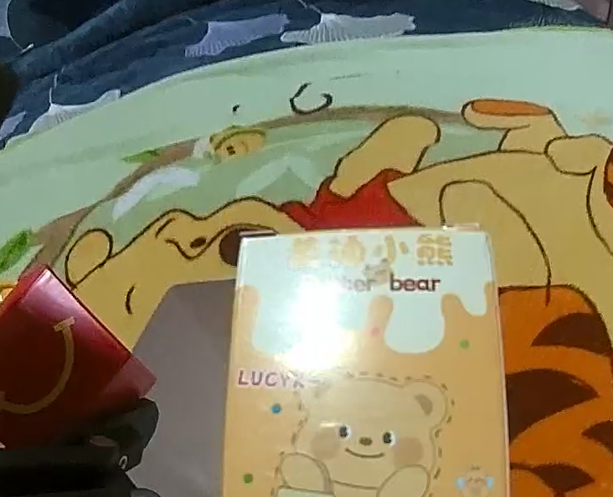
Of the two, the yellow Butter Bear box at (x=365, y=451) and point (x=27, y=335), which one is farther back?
point (x=27, y=335)
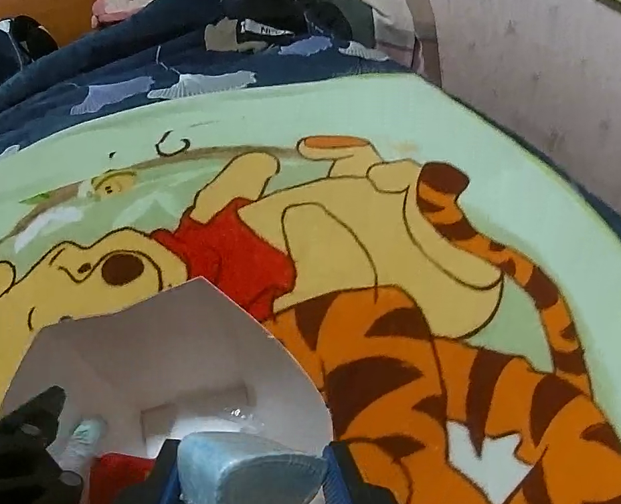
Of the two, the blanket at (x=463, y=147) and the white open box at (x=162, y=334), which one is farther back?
blanket
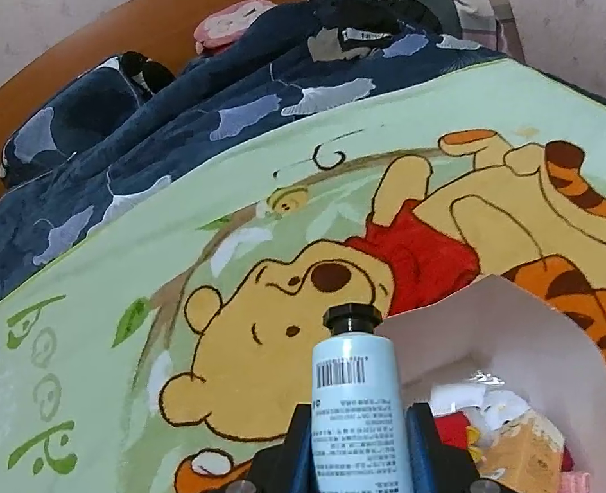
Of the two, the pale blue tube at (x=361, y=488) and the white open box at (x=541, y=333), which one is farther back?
white open box
